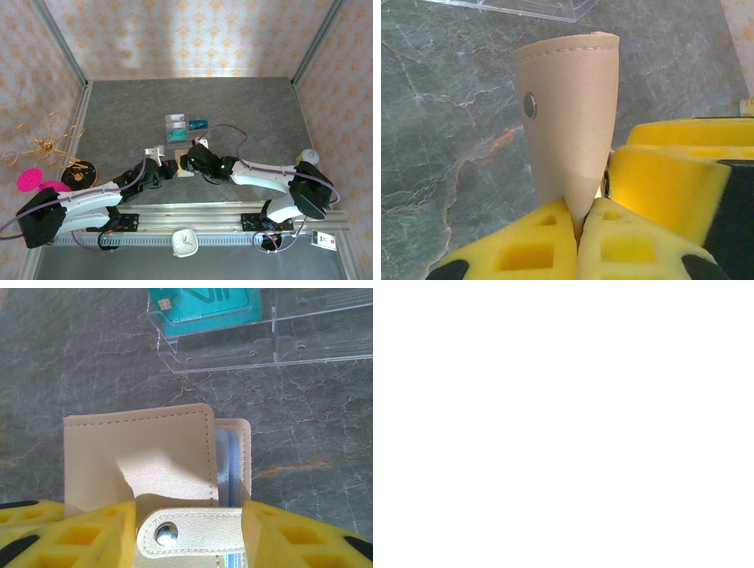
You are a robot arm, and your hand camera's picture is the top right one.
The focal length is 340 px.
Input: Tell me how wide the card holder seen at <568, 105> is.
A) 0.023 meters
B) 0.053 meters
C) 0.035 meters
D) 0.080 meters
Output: A
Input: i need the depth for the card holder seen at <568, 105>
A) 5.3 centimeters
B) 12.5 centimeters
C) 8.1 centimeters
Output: C
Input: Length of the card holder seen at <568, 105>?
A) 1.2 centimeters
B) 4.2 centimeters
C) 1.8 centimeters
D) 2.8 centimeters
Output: B
